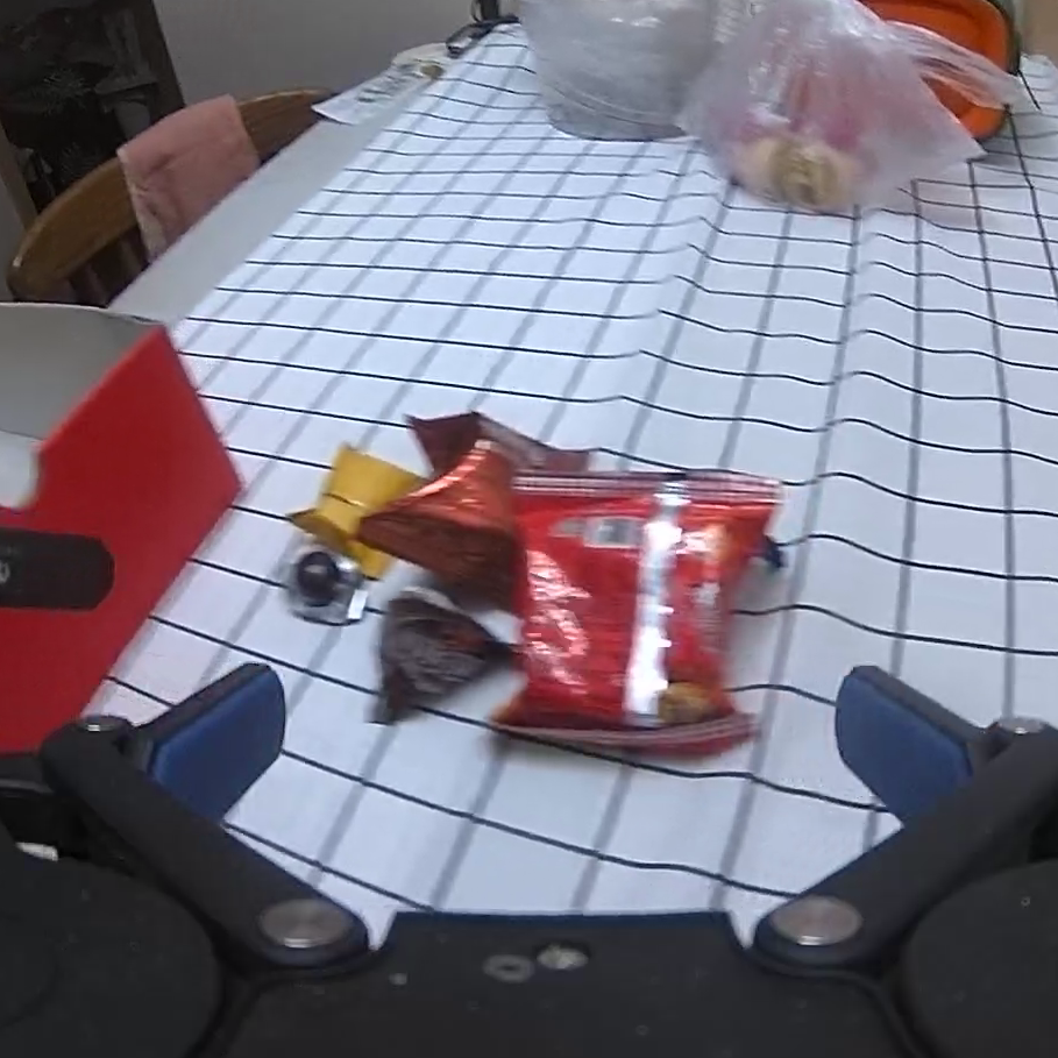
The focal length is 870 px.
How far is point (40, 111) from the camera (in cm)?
279.8
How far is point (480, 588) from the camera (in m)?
0.353
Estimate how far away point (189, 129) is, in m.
0.852
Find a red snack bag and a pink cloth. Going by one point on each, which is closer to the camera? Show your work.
Red snack bag: at (631, 574), depth ≈ 30.6 cm
Pink cloth: at (191, 160), depth ≈ 86.3 cm
Depths: 30.6 < 86.3
Closer: red snack bag
